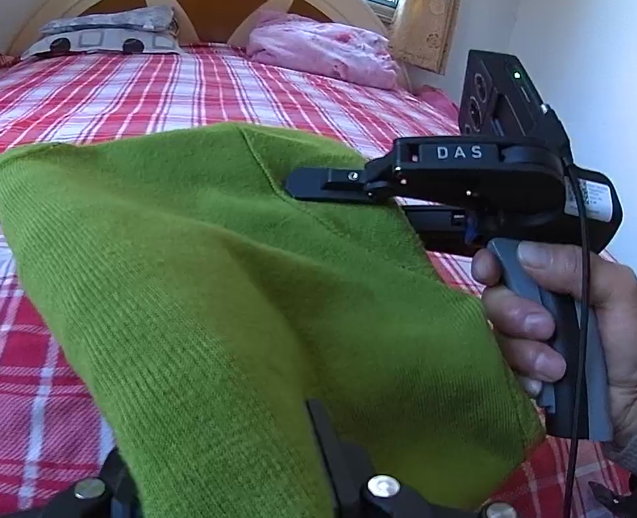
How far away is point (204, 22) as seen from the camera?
1.499 meters

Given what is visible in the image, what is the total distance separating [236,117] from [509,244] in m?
0.598

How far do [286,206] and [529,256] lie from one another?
12.8 centimetres

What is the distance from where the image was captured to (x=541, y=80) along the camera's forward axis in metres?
1.745

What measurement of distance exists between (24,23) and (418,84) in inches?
75.27

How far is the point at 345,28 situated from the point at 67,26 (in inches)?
41.65

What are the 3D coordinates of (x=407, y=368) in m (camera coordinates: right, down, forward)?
(0.037, 0.043, 0.157)

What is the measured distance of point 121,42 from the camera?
3.860 feet

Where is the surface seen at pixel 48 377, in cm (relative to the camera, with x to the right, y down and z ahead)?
(-15.8, 6.8, 19.1)

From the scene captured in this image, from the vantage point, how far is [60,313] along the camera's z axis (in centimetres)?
10.0

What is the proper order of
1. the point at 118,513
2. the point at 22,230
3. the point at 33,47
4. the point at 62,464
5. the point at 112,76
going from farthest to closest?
1. the point at 33,47
2. the point at 112,76
3. the point at 62,464
4. the point at 22,230
5. the point at 118,513

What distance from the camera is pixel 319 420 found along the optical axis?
9.9 centimetres

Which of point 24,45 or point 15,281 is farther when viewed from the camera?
point 24,45

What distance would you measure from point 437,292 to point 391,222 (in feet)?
0.160

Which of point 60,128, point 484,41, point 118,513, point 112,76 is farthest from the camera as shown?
point 484,41

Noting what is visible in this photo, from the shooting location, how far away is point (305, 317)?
0.156 meters

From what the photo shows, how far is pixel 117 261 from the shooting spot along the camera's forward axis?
10.6 centimetres

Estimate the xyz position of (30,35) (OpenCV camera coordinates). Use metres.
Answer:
(-1.178, -1.053, 1.243)

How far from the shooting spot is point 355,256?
19.2 cm

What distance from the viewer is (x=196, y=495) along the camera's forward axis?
68 mm

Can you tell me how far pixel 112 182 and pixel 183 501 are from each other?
0.513ft

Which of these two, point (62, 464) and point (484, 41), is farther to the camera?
point (484, 41)

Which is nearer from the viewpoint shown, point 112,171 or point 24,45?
point 112,171
